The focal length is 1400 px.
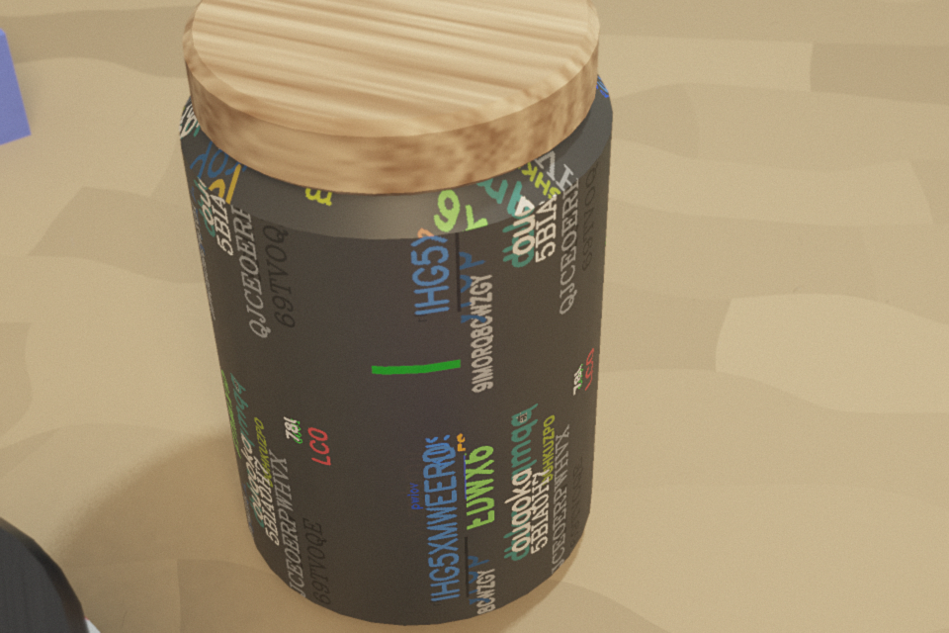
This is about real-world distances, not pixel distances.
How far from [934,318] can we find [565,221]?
6.88 inches

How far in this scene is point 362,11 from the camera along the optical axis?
0.830 ft

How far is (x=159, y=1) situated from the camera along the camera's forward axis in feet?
1.749

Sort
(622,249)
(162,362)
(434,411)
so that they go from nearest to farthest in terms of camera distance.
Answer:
1. (434,411)
2. (162,362)
3. (622,249)

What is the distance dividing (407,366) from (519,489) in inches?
1.78

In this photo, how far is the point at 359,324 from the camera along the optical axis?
0.247m

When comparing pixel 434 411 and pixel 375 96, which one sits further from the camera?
pixel 434 411

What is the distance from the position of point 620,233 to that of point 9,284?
17.7cm

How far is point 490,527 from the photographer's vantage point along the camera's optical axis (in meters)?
0.285

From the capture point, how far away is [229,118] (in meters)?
0.235

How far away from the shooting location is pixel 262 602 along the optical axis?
0.313 meters

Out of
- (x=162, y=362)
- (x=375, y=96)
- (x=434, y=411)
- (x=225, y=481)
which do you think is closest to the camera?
(x=375, y=96)

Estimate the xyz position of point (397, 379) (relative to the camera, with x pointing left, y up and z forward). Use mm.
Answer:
(14, -11, 254)

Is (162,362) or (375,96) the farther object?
(162,362)

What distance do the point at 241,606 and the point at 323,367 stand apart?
0.083m

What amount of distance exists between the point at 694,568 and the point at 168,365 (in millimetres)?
149

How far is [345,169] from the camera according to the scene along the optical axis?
230 mm

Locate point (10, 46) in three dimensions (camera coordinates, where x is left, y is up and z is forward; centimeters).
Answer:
(16.8, 9.7, 50.8)

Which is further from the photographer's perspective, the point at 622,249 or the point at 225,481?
the point at 622,249

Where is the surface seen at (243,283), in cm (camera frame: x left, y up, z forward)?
(4.2, 0.6, 25.3)

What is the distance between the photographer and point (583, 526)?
31.8cm

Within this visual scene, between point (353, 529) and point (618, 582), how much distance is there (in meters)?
0.068

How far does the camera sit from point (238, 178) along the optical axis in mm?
243
